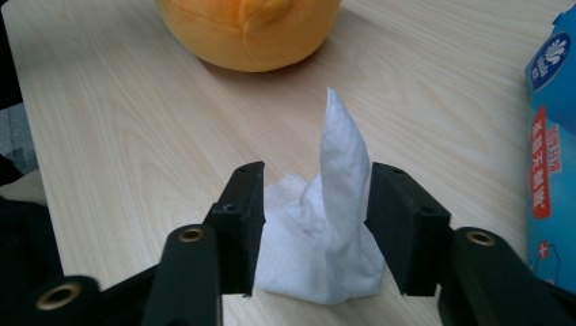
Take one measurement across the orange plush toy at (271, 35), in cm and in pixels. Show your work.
Physical size ≈ 10.9 cm
Edges: (175, 35), (326, 35)
Size in the image = 326 − 175 = 151 px
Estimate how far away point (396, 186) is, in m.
0.081
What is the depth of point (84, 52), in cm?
30.9
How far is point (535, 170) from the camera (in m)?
0.138
